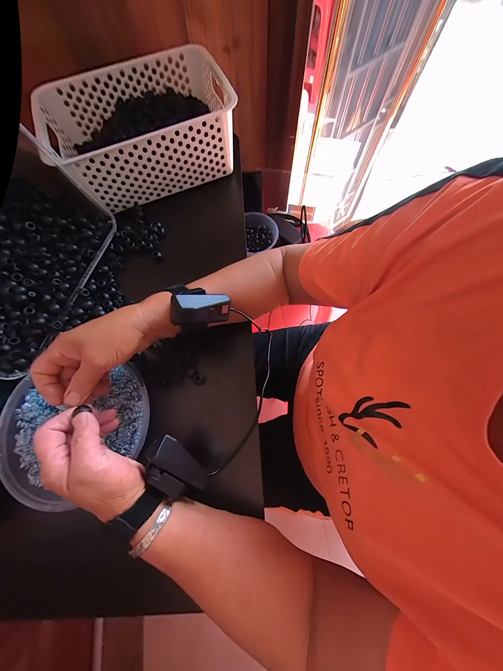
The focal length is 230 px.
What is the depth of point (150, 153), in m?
0.36
